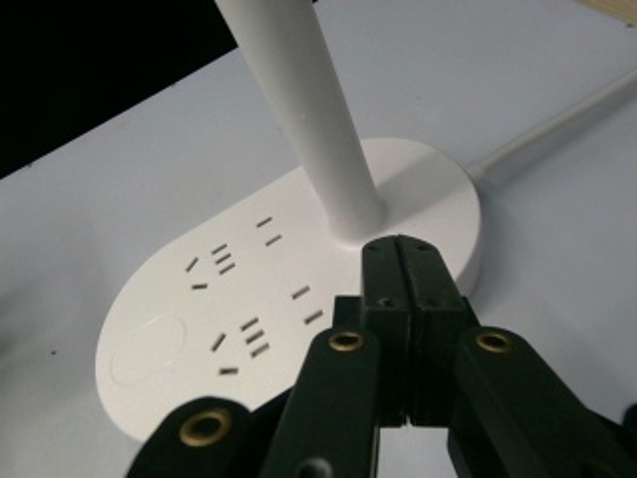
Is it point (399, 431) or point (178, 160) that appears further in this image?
point (178, 160)

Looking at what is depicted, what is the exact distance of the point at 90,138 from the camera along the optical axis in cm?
35.5

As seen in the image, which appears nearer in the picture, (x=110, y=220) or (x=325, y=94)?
(x=325, y=94)

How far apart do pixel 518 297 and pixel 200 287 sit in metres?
0.14

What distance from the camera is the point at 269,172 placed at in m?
0.27

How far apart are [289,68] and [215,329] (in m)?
0.11

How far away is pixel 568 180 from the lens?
0.652ft

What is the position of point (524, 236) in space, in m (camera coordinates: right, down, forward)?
(0.094, -0.001, 0.191)

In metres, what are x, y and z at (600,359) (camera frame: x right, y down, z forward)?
(0.106, 0.045, 0.154)

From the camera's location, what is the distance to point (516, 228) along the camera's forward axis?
7.68 inches

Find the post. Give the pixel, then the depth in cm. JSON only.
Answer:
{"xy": [315, 120], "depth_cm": 13.0}

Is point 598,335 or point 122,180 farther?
point 122,180

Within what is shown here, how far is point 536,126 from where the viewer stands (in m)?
0.21

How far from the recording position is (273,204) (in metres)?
0.21

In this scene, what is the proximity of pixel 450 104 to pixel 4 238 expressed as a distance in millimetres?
316

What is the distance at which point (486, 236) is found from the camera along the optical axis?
0.649 feet

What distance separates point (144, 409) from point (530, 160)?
209 mm

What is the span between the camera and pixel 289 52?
113mm
